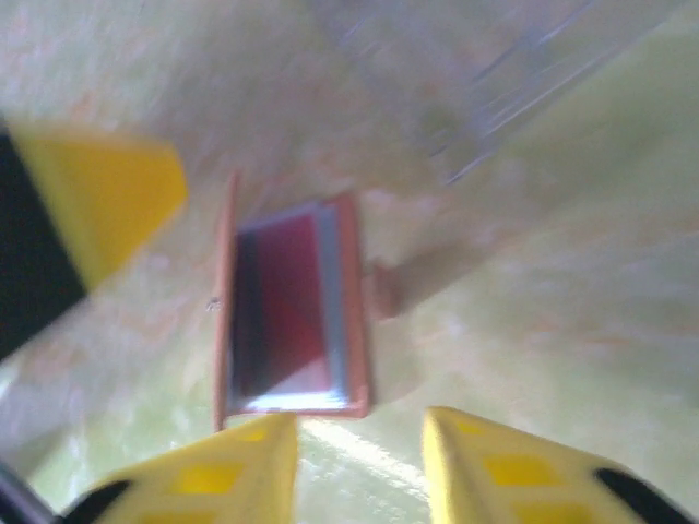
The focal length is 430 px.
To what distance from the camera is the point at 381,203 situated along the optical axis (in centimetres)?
20.0

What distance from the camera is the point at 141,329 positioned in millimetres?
270

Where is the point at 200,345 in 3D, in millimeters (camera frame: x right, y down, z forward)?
(-88, 48, 244)

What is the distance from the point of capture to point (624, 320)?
0.150 meters

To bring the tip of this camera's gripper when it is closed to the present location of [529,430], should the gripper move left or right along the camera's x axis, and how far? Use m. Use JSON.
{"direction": "right", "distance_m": 0.066}

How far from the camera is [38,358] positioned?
12.68 inches

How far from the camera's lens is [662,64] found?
153 millimetres

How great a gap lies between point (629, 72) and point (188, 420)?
0.886ft

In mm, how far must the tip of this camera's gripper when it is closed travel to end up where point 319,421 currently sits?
119

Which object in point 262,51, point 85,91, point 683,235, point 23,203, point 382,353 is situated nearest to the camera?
point 23,203

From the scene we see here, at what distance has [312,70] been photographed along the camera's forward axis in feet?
0.746

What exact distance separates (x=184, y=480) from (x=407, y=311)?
0.132 metres

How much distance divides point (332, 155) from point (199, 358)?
137mm

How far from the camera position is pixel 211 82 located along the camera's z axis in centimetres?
26.4

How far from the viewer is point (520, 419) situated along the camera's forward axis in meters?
0.163

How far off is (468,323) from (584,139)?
85 millimetres

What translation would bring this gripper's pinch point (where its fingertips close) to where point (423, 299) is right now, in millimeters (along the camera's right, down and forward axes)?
(29, -20, 93)

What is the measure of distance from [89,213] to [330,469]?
0.162m

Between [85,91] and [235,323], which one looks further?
[85,91]

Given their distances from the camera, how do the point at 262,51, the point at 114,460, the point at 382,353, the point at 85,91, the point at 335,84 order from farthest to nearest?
the point at 85,91 → the point at 114,460 → the point at 262,51 → the point at 335,84 → the point at 382,353

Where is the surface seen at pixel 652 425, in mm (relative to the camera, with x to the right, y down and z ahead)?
(102, 55, 143)

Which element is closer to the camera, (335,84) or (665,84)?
(665,84)

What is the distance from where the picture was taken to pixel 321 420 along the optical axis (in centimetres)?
20.3

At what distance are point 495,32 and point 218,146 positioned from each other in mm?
162

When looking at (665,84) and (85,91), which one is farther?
(85,91)

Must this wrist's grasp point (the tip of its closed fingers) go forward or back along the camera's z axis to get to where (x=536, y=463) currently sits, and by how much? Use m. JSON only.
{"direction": "back", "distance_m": 0.025}

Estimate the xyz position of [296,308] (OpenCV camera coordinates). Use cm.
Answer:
(-2.8, 2.3, 21.0)
